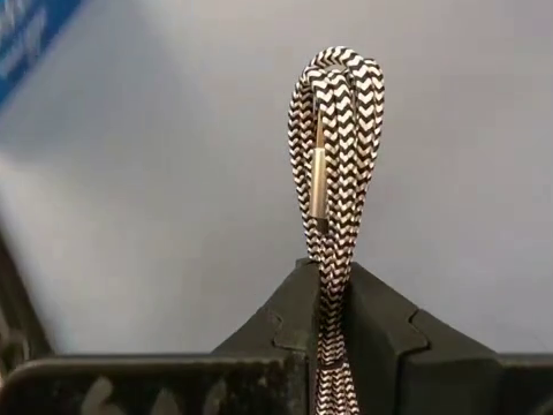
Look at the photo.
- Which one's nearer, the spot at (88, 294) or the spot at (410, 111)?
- the spot at (410, 111)
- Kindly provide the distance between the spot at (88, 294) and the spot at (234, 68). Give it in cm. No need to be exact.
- approx. 17 cm
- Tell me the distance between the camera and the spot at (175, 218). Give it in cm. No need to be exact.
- approx. 23 cm
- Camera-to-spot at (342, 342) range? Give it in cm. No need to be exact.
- approx. 9 cm
